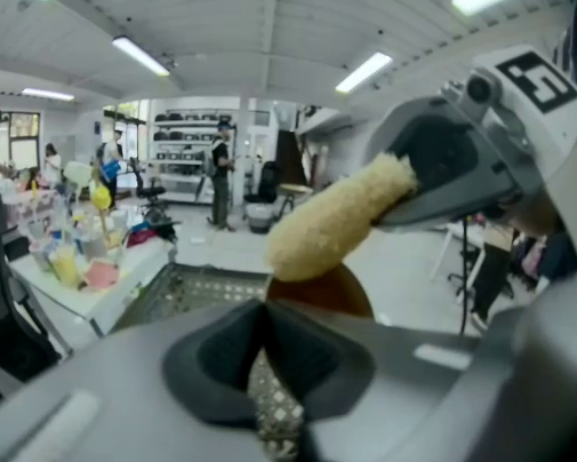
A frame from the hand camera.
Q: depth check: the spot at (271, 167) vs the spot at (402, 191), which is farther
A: the spot at (271, 167)
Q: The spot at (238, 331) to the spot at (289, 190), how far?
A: 2.788 m
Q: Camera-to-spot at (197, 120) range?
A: 2.814 m
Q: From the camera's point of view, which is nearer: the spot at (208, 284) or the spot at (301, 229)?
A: the spot at (301, 229)
